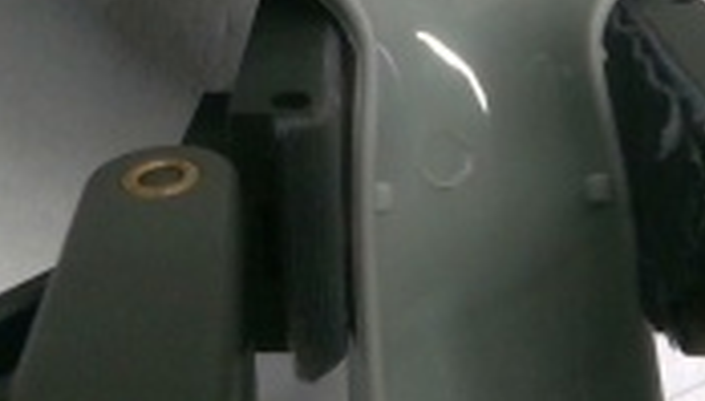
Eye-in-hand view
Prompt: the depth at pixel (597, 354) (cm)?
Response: Approximately 8.8 centimeters.

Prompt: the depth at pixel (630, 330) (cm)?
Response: Approximately 8.8 centimeters.

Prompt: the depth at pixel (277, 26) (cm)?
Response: Approximately 9.6 centimeters.

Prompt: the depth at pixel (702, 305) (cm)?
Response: Approximately 8.4 centimeters.

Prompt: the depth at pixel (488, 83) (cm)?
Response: Approximately 9.7 centimeters.

